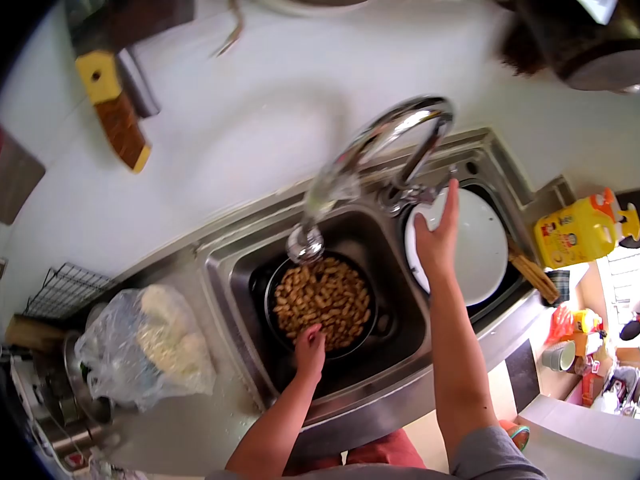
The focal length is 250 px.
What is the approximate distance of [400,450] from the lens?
39.8 centimetres

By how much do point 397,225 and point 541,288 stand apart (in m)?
0.404

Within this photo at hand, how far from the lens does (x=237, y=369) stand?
1.382ft

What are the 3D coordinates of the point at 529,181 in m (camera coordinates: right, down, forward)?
(0.530, -0.154, 0.449)

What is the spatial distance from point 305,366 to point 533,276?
561mm

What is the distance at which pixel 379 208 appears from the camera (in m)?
0.514

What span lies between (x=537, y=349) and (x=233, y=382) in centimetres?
178.7

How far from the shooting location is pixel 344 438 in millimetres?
384

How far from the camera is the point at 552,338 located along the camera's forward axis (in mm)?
1027

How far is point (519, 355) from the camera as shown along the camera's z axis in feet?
3.336

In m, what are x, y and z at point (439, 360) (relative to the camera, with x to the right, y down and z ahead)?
(0.175, 0.183, 0.306)

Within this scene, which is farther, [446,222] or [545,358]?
[545,358]

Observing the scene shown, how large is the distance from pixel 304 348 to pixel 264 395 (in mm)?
135

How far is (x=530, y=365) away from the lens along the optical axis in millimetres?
1012

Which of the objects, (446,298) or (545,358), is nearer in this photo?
(446,298)

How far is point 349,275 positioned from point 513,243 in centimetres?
43.5

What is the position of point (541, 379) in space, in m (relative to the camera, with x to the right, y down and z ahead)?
(1.496, 0.980, 0.955)

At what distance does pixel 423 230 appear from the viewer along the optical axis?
1.098 feet

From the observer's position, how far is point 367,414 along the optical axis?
1.338 feet

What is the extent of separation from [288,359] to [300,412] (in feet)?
0.617
